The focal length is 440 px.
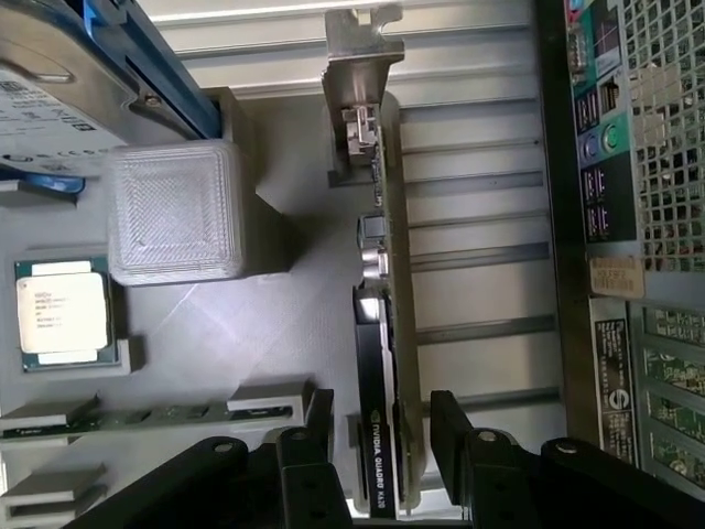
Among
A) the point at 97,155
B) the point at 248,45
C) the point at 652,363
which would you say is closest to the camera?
the point at 97,155

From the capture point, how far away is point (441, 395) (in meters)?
0.148

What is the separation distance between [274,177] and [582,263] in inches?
6.28

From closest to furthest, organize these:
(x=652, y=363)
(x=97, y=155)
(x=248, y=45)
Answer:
(x=97, y=155) → (x=652, y=363) → (x=248, y=45)

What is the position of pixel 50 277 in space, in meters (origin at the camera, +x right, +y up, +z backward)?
(-0.145, -0.004, -0.207)

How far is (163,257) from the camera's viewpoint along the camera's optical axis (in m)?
0.086

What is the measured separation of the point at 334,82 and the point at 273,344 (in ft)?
0.466

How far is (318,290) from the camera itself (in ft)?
0.735

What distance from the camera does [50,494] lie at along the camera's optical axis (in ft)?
0.656

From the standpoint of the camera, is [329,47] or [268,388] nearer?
[329,47]

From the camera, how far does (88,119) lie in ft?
0.470

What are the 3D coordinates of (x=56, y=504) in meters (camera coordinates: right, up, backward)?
(-0.139, -0.110, -0.202)

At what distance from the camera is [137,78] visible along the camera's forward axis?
12.1cm

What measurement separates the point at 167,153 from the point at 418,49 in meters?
0.187

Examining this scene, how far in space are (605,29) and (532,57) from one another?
0.165ft

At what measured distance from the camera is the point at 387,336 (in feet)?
0.498

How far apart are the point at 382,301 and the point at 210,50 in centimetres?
17.1

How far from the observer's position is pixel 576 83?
20.4 cm

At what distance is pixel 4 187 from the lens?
0.183 metres

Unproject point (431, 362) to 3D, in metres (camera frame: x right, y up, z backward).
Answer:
(0.042, -0.049, -0.232)

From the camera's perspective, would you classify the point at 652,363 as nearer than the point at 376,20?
No

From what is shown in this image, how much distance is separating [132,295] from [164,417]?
0.063 metres

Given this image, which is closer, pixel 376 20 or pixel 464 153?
pixel 376 20
